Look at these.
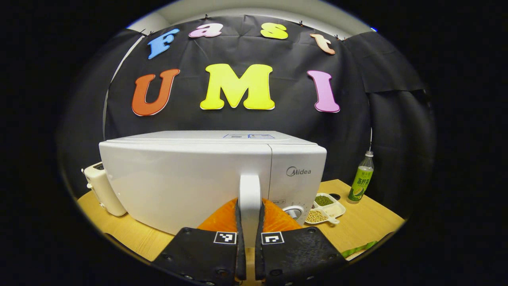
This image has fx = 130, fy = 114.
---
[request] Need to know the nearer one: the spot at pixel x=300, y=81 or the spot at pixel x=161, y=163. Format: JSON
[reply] {"answer": "spot at pixel x=161, y=163"}
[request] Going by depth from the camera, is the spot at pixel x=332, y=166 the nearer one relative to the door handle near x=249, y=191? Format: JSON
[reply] {"answer": false}
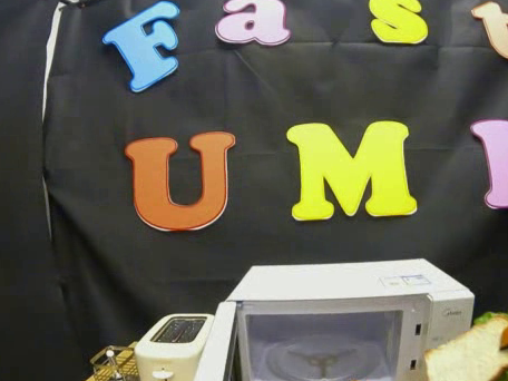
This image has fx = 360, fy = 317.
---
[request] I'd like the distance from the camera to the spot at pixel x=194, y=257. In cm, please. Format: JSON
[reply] {"answer_cm": 89.1}
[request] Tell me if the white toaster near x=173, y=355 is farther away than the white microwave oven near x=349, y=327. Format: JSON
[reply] {"answer": false}
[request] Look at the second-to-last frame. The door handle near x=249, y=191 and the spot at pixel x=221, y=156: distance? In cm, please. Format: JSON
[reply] {"answer_cm": 4.7}
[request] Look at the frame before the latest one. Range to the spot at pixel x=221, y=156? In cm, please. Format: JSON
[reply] {"answer_cm": 12.2}
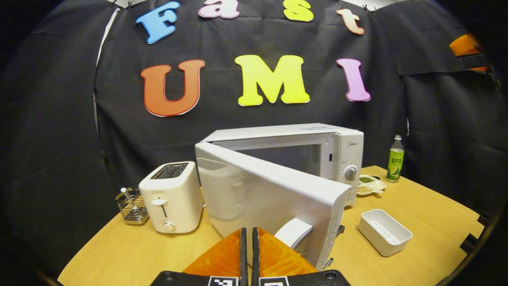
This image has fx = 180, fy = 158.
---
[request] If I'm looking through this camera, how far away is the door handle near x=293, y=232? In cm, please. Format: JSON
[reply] {"answer_cm": 12.3}
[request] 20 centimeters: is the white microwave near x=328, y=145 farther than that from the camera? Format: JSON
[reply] {"answer": true}
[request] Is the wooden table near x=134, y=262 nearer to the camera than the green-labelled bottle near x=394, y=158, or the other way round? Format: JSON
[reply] {"answer": "wooden table"}
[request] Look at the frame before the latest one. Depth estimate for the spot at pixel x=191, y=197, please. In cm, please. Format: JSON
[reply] {"answer_cm": 91.2}
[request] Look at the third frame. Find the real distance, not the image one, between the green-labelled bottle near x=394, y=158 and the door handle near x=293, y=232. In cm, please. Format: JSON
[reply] {"answer_cm": 61.5}
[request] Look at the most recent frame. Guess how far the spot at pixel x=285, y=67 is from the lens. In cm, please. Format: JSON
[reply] {"answer_cm": 77.1}
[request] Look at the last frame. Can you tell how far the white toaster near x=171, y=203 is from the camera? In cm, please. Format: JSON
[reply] {"answer_cm": 33.3}
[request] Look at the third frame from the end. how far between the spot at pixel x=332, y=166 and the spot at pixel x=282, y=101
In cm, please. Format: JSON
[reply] {"answer_cm": 46.9}
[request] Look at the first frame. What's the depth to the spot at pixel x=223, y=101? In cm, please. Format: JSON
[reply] {"answer_cm": 52.1}
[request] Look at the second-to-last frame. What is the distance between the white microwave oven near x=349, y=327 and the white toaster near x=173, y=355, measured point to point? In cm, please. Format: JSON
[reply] {"answer_cm": 33.6}
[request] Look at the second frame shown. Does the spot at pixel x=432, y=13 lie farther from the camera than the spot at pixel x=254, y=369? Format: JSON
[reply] {"answer": true}
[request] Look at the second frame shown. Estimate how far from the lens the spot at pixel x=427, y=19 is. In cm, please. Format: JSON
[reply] {"answer_cm": 91.7}
